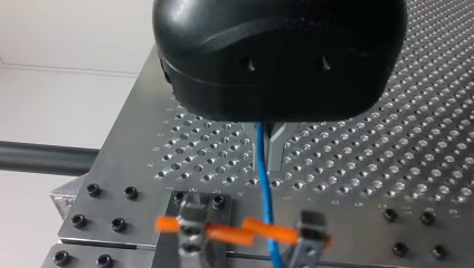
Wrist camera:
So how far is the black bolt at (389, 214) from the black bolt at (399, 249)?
approx. 3.1 cm
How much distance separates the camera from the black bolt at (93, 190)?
approx. 27.3 cm
